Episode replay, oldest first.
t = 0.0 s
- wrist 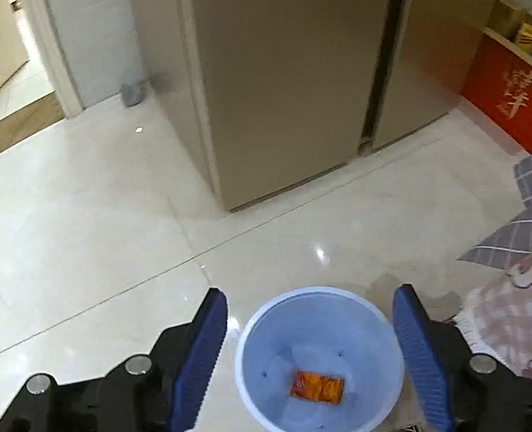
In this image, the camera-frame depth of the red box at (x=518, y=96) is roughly 97.2 centimetres.
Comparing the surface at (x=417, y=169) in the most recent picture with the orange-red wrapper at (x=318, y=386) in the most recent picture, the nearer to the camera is the orange-red wrapper at (x=318, y=386) in the most recent picture.
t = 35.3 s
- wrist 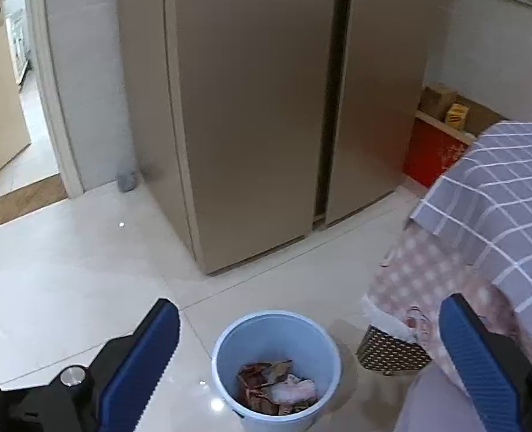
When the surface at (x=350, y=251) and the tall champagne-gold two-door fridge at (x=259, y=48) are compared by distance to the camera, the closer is the tall champagne-gold two-door fridge at (x=259, y=48).
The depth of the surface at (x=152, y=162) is 120.6 centimetres.
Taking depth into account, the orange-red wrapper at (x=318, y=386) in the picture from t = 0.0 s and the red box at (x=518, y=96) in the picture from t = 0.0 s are 113.3 centimetres apart.
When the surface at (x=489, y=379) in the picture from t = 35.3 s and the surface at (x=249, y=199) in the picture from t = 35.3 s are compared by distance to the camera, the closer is the surface at (x=489, y=379) in the picture from t = 35.3 s.
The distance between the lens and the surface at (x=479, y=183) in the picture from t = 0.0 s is 97.0 centimetres.
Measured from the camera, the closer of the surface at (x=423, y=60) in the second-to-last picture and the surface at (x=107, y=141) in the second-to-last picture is the surface at (x=423, y=60) in the second-to-last picture.
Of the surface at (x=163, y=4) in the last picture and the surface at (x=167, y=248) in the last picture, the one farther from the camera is the surface at (x=167, y=248) in the last picture.
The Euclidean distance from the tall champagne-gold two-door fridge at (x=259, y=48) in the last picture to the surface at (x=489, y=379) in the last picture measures 80.9 centimetres.
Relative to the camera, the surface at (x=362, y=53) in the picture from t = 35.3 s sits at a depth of 91.3 centimetres.
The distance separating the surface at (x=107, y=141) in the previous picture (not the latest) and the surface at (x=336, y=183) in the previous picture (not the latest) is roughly 76.3 centimetres.
